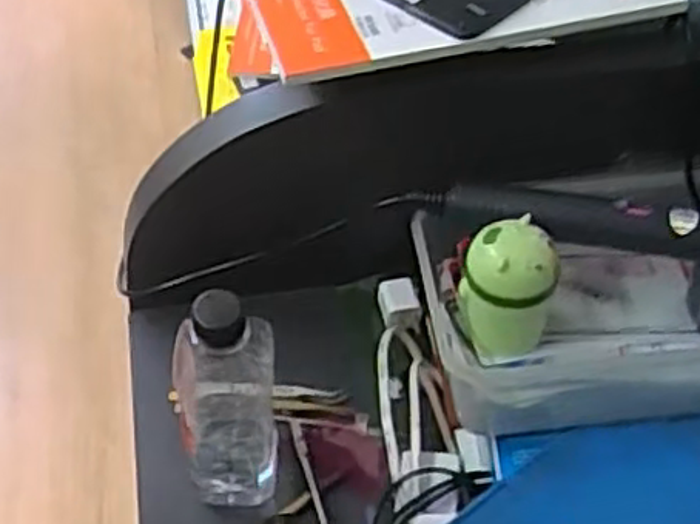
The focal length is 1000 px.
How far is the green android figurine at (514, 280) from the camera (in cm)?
61.8
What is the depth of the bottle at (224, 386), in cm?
62.0
